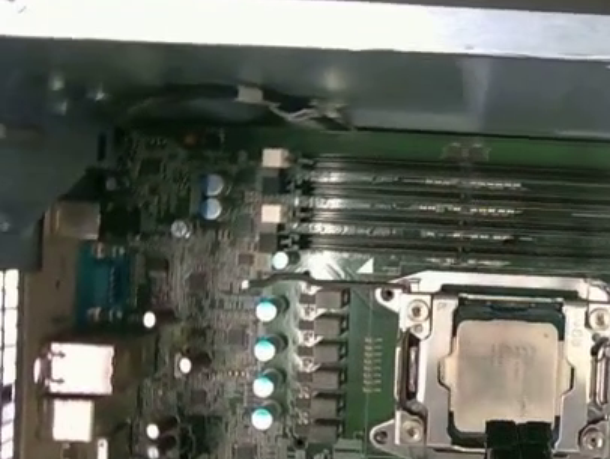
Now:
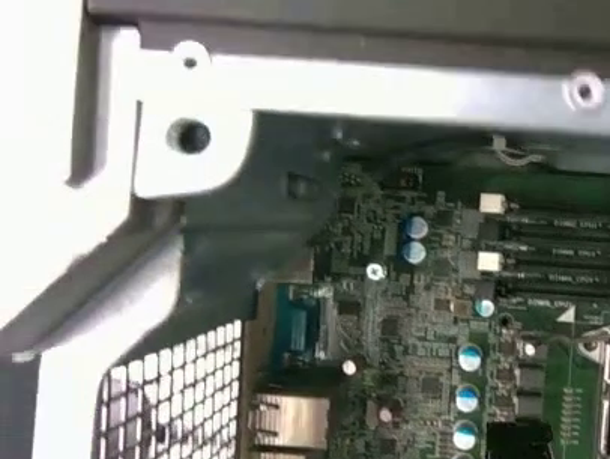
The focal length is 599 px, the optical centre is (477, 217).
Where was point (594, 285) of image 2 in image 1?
[390, 237]
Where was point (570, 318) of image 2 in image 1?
[369, 269]
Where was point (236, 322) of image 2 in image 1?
[10, 272]
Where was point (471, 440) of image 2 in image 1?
[269, 387]
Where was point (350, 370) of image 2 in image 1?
[150, 323]
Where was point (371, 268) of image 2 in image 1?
[176, 226]
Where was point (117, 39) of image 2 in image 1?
out of view
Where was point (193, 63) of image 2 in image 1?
out of view
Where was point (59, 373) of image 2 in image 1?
out of view
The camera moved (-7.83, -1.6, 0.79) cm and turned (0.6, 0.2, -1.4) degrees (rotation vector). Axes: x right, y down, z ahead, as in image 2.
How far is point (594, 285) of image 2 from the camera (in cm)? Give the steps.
In image 1: (390, 237)
Lens distortion: small
With the camera's turn undone = (390, 237) rotated by (-0.6, -0.2, 1.4) degrees = (387, 241)
Disparity in x = 387 - 594 = -207 px
Pixels from centre = 387 - 477 = -90 px
Depth = (focal length * move right - pixels from centre * move ahead) / disparity = (599 * (-7.83) - (-90) * 0.79) / (-207) = (-4690.17 - (-71.1)) / (-207) = -4619.07 / (-207) = 22.3 cm
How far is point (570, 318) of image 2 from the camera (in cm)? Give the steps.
In image 1: (369, 269)
Lens distortion: small
With the camera's turn undone = (369, 269) rotated by (-0.6, -0.2, 1.4) degrees = (365, 273)
Disparity in x = 365 - 570 = -205 px
Pixels from centre = 365 - 477 = -112 px
Depth = (focal length * move right - pixels from centre * move ahead) / disparity = (599 * (-7.83) - (-112) * 0.79) / (-205) = (-4690.17 - (-88.48)) / (-205) = -4601.69 / (-205) = 22.4 cm
